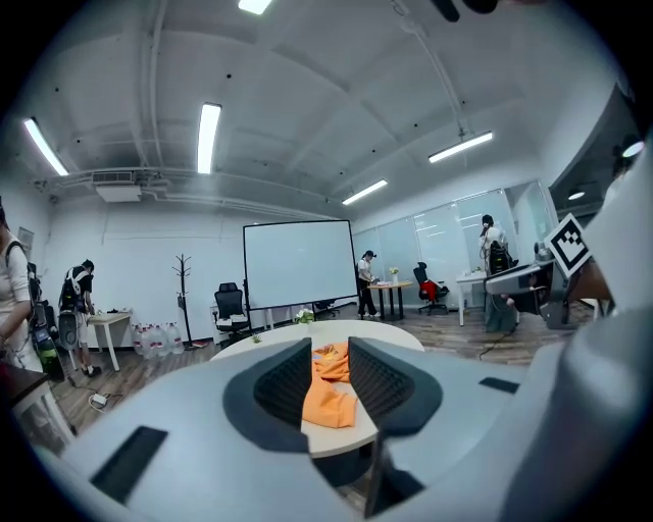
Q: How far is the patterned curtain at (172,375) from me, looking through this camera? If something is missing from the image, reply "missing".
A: missing
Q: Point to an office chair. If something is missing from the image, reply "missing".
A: (232,307)
